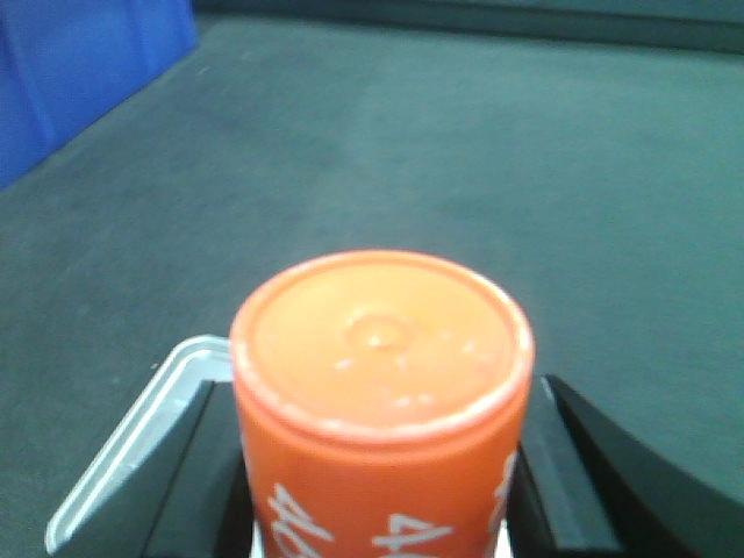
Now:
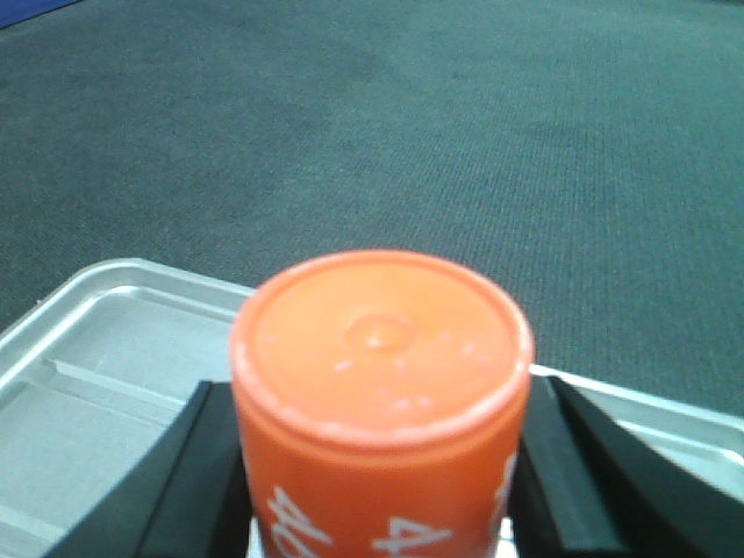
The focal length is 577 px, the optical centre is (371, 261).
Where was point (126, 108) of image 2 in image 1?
[168, 217]
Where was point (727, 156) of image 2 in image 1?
[573, 214]
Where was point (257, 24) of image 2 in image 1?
[244, 123]
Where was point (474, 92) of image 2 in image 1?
[407, 174]
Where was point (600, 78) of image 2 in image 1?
[498, 151]
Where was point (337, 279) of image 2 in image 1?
moved
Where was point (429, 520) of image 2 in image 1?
moved
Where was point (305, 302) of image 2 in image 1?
moved
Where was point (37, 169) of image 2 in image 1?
[126, 273]
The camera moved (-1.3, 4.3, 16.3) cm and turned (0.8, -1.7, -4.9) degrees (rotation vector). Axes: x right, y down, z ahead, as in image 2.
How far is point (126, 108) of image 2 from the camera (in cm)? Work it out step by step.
Same point in image 1: (168, 217)
Lens distortion: small
With the camera's turn undone = (168, 217) rotated by (-0.8, 1.7, 4.9) degrees = (191, 209)
Parallax in y = 209 - 108 = 101 px
Pixels from centre = 209 - 261 = -52 px
Depth = (focal length · move down - pixels from centre · move ahead) / parallax = (577 · 4.3 - (-52) · 16.3) / 101 = (2481.1 - (-847.6)) / 101 = 3328.7 / 101 = 33.0 cm
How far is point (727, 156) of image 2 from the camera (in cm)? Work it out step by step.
Same point in image 1: (573, 214)
Lens distortion: small
With the camera's turn undone = (573, 214) rotated by (-0.8, 1.7, 4.9) degrees = (595, 240)
Parallax in x = 595 - 727 = -132 px
Pixels from centre = 595 - 371 = 224 px
Depth = (focal length · move right - pixels from centre · move ahead) / parallax = (577 · (-1.3) - 224 · 16.3) / (-132) = (-750.1 - 3651.2) / (-132) = -4401.3 / (-132) = 33.3 cm
